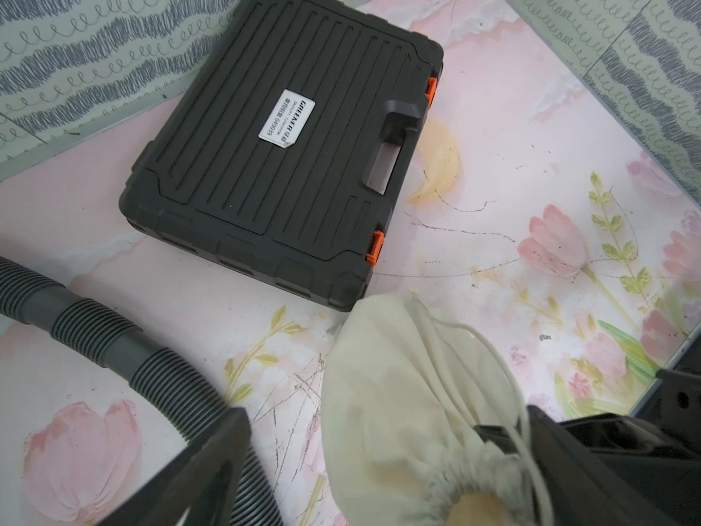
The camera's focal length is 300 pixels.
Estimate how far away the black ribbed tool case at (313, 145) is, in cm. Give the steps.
Real size ≈ 26.9 cm
Opposite edges: (185, 94), (401, 181)
Size in the image = √((401 − 185)² + (181 − 94)²) = 233 px
Distance from the camera = focal length × real size ÷ size in the image = 300 × 26.9 ÷ 233 = 34.6 cm
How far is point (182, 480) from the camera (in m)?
0.067
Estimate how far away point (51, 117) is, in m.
0.384
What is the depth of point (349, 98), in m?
0.367
